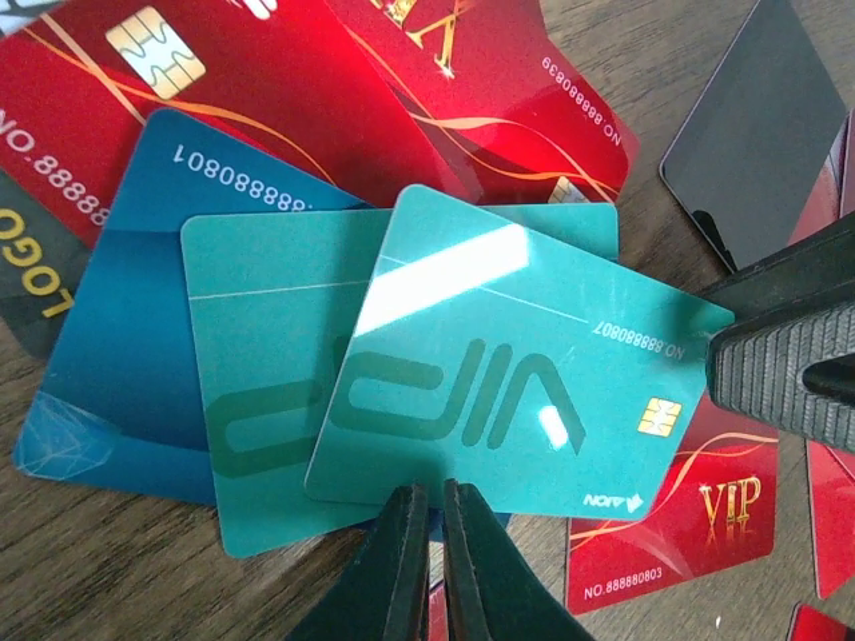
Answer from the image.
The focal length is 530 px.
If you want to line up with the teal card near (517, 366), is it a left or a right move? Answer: right
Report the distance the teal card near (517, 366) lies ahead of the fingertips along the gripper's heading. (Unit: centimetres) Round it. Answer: 1
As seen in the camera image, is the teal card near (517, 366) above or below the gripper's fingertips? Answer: above
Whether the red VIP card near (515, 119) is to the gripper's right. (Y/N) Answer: Y
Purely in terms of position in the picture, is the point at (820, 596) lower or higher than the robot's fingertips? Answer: lower
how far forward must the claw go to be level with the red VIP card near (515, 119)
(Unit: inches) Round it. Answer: 2
